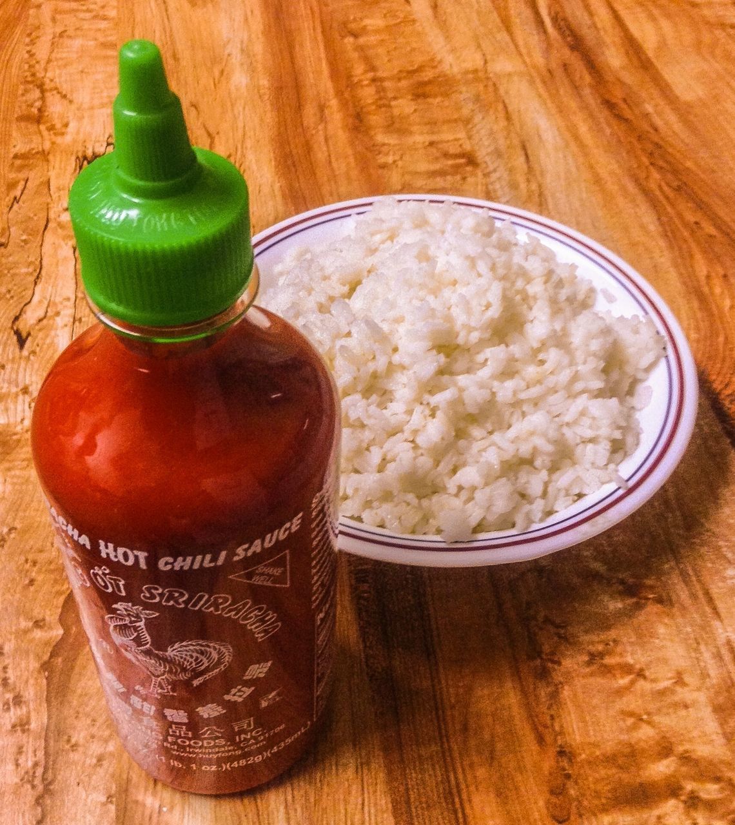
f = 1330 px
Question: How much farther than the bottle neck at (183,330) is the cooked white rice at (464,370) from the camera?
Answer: roughly 170 mm

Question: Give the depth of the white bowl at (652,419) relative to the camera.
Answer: roughly 487 mm

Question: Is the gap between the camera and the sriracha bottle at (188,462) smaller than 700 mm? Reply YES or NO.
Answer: YES

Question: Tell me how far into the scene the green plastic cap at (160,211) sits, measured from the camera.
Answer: roughly 297 mm

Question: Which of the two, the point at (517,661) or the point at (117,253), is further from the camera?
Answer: the point at (517,661)

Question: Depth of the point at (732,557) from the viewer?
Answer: roughly 481 mm

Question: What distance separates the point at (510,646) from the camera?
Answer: roughly 454 mm

